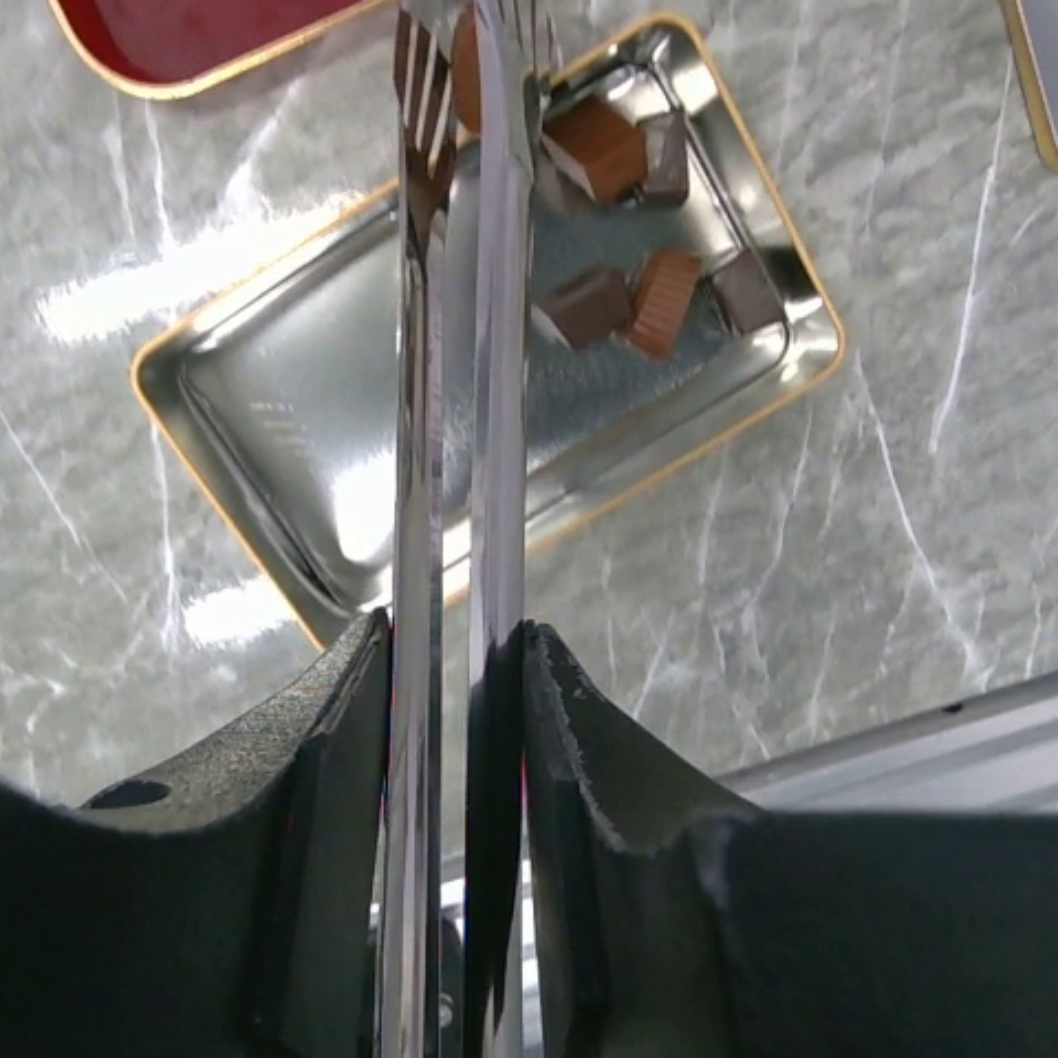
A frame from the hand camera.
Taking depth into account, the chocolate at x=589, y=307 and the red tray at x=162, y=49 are 0.159 m apart.
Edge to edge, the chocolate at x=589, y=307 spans 0.029 m.
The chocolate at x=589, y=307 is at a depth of 0.276 m.
